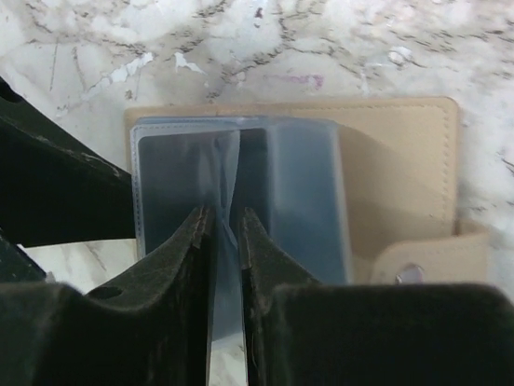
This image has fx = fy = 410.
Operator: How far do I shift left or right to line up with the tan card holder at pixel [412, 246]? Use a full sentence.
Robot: I need to move sideways to line up with the tan card holder at pixel [412, 246], and the move is 6.0 cm to the right.
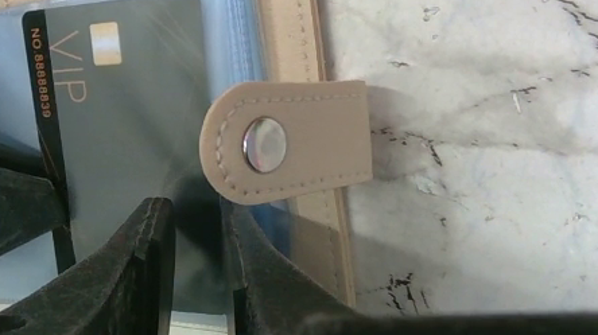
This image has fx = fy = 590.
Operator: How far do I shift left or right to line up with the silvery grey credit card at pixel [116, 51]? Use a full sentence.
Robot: I need to move sideways to line up with the silvery grey credit card at pixel [116, 51], and the move is 2.1 cm to the left.
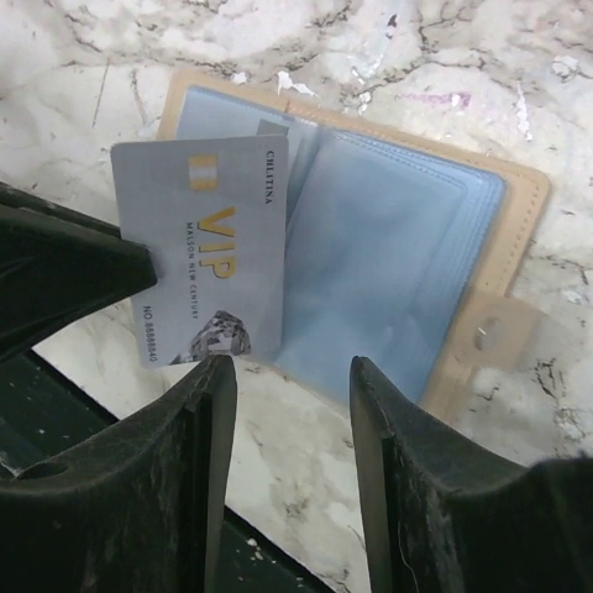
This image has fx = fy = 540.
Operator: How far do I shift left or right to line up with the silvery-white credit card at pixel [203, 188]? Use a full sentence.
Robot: I need to move sideways to line up with the silvery-white credit card at pixel [203, 188], and the move is 2.8 cm to the left.
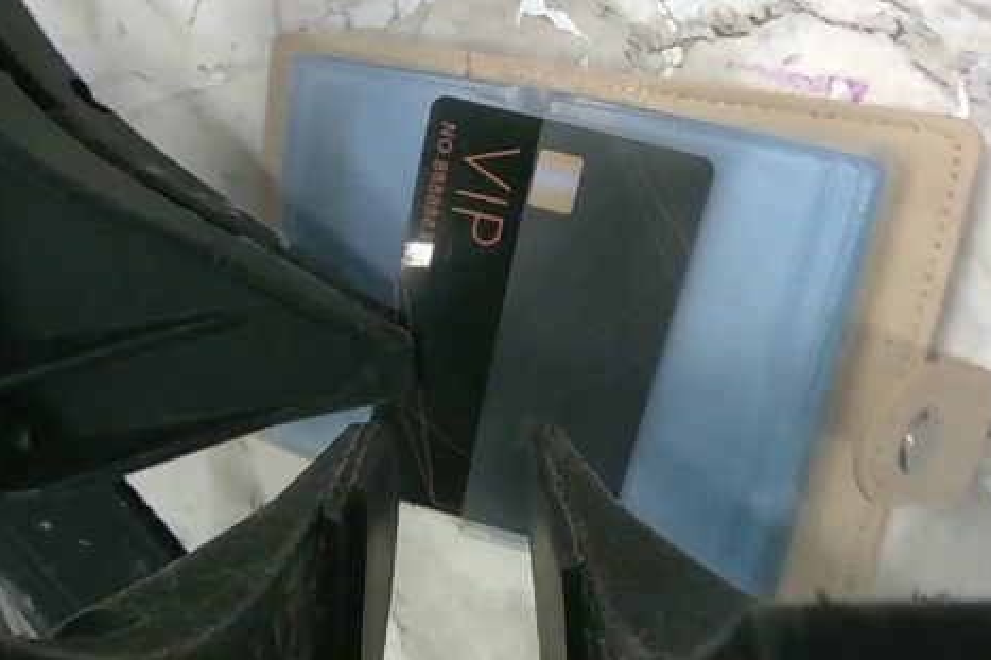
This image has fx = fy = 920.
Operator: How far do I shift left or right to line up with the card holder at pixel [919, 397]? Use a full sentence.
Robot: I need to move sideways to line up with the card holder at pixel [919, 397], and the move is 8.2 cm to the right.
